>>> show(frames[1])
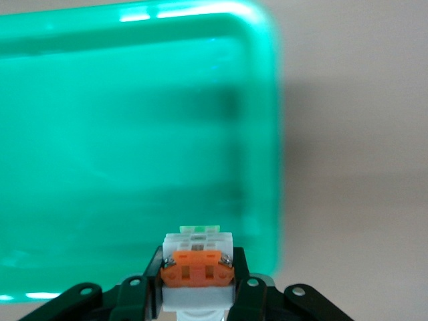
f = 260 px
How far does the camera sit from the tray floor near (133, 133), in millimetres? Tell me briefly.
It's roughly 233 millimetres from the lens.

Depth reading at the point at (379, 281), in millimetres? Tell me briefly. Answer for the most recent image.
Looks like 299 millimetres.

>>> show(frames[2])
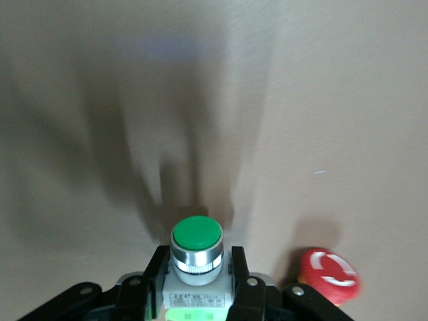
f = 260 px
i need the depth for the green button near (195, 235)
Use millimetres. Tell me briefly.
It's about 129 millimetres away.

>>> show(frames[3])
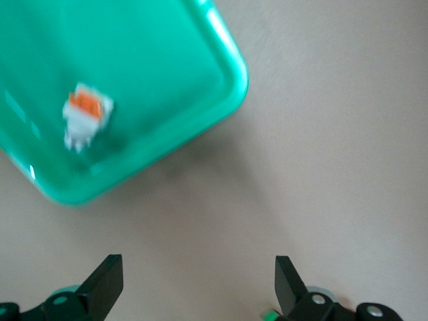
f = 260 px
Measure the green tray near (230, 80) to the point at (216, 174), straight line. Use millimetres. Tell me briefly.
It's about 111 millimetres.

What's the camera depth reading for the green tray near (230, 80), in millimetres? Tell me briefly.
The camera is 265 millimetres from the green tray near (230, 80).

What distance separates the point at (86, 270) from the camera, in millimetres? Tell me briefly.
Its depth is about 375 millimetres.

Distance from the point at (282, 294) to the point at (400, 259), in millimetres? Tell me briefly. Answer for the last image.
Straight line: 313 millimetres.

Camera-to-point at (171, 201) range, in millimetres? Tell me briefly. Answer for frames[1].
The depth is 261 millimetres.

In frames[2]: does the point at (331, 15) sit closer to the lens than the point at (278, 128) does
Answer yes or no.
Yes.

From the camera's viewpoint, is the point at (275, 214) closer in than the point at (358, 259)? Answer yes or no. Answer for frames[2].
Yes.

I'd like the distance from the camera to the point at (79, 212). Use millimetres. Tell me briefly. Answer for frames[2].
It's about 143 millimetres away.

